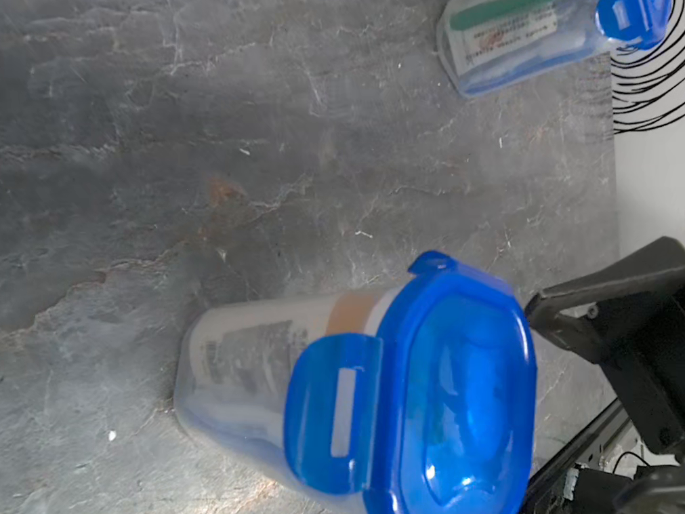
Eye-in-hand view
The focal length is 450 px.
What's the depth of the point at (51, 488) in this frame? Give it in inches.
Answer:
7.2
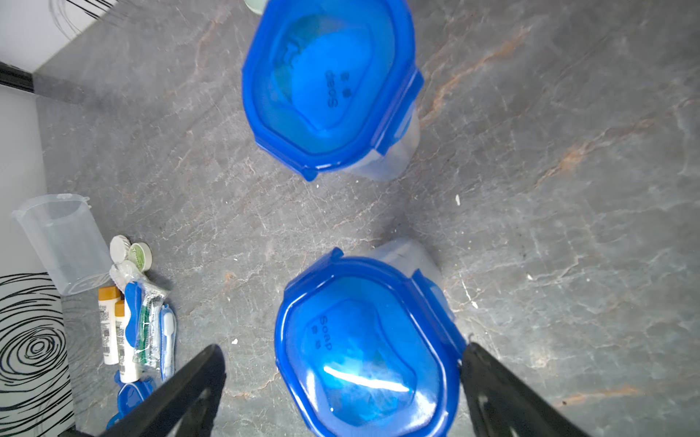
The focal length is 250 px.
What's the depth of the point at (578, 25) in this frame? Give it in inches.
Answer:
7.3
